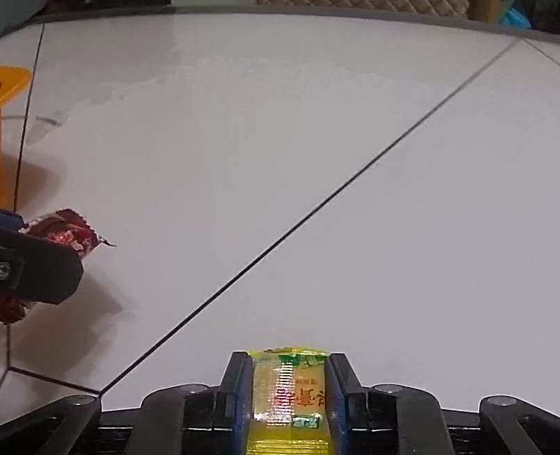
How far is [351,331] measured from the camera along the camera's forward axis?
18.6 centimetres

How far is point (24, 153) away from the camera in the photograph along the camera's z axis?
0.926ft

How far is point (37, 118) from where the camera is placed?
31.1cm

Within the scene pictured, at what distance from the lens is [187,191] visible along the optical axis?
9.74 inches

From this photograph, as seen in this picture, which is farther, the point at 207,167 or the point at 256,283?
the point at 207,167

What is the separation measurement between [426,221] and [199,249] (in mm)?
100

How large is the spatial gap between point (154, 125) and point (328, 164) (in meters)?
0.107

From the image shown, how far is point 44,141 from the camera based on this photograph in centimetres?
29.0

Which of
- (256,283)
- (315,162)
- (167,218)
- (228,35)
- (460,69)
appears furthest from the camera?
(228,35)

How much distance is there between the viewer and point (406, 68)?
32.7 cm

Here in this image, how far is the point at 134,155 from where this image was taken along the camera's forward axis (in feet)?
0.893

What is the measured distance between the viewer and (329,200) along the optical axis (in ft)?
0.786

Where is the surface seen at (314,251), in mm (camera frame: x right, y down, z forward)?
(14, 10, 216)

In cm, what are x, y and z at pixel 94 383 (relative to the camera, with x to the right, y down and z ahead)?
(-6.8, 5.6, 17.5)

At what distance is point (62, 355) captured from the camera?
18.4cm

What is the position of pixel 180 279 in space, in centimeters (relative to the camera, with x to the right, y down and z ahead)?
(-4.1, 2.1, 20.9)

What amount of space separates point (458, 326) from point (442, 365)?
0.061ft

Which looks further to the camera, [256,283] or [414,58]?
[414,58]

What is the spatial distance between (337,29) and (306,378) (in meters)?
0.317

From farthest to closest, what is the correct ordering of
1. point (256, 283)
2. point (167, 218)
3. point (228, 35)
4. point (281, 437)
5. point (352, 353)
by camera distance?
point (228, 35) → point (167, 218) → point (256, 283) → point (352, 353) → point (281, 437)

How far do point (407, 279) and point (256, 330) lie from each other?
0.208ft

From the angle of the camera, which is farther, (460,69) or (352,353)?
(460,69)

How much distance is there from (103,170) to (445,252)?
0.177 m
